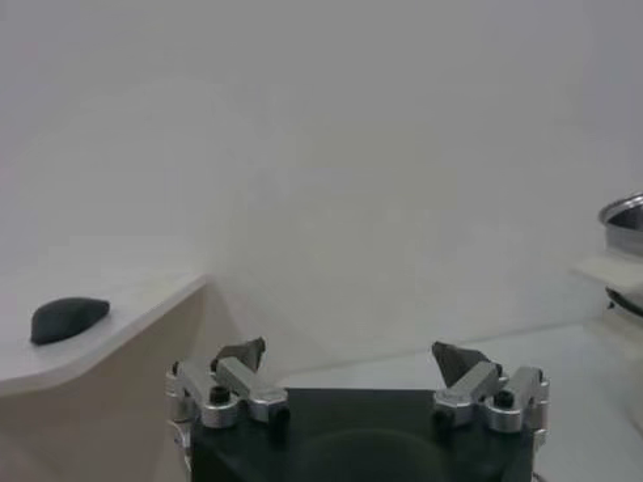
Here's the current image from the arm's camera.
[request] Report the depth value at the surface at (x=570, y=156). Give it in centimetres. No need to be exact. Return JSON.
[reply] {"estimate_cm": 61}
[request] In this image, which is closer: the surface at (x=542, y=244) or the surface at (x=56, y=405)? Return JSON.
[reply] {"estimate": "surface at (x=542, y=244)"}
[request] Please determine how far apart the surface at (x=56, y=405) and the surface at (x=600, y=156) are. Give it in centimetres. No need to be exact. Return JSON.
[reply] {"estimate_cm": 103}
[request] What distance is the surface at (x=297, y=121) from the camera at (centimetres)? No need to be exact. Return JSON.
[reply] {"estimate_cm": 65}
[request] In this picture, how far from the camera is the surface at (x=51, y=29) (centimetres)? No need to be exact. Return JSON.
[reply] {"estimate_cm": 66}
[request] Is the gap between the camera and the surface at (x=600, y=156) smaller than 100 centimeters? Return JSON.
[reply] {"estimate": true}
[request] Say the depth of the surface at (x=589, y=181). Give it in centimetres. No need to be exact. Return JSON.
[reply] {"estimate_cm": 62}
